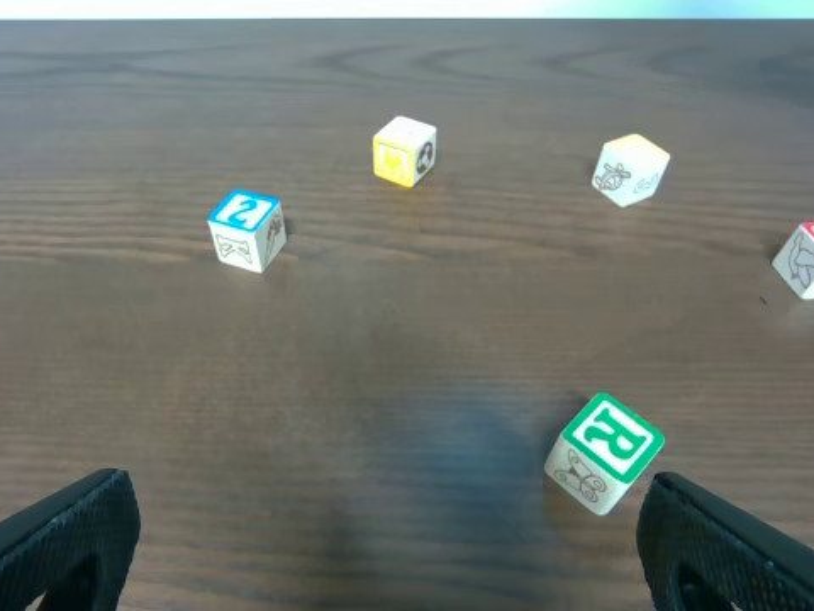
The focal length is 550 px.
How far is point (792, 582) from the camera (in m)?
0.061
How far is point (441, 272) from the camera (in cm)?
30.8
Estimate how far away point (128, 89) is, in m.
0.445
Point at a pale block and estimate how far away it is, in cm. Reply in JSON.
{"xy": [246, 221], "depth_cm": 28.6}
